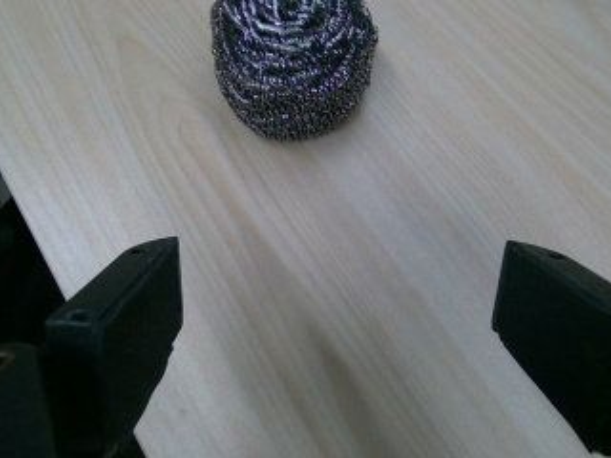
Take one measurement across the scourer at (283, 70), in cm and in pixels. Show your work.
Actual size ≈ 5.4 cm
Edge pixels: (216, 70), (371, 70)
Apparent size = 371 - 216 = 155 px
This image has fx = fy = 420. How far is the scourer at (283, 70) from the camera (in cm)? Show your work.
Distance = focal length * actual size / apparent size = 420 * 5.4 / 155 = 14.6 cm
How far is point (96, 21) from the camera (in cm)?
18.2
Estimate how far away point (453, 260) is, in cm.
15.3
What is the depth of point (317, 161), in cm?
16.4
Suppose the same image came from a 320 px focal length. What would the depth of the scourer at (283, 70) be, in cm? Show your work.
Distance = focal length * actual size / apparent size = 320 * 5.4 / 155 = 11.1 cm
